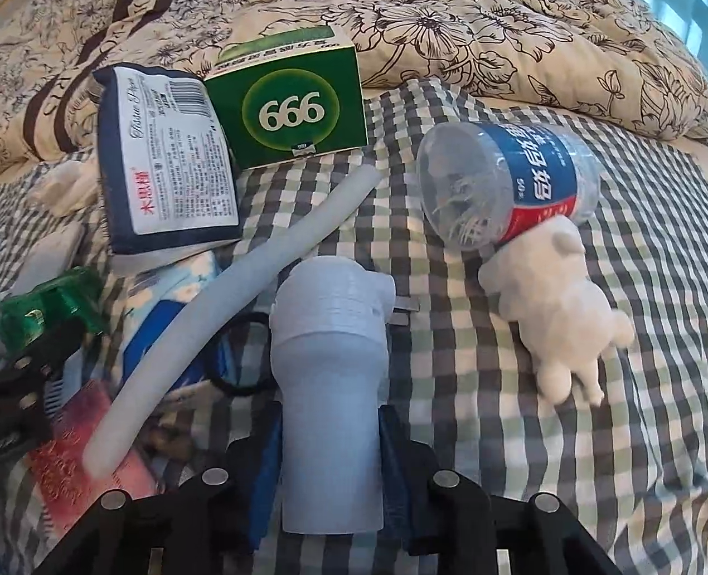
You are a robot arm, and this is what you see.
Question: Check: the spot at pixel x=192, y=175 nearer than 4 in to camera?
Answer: no

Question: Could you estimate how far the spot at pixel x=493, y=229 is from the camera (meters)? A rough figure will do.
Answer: Depth: 0.13 m.

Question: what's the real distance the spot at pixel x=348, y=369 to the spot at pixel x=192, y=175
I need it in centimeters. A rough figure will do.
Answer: About 12 cm, straight-line.

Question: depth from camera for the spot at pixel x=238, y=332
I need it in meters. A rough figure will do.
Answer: 0.15 m, roughly.

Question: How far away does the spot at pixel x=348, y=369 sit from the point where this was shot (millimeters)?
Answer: Roughly 101 mm from the viewpoint.

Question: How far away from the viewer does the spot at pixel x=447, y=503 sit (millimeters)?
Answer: Maybe 63 mm.

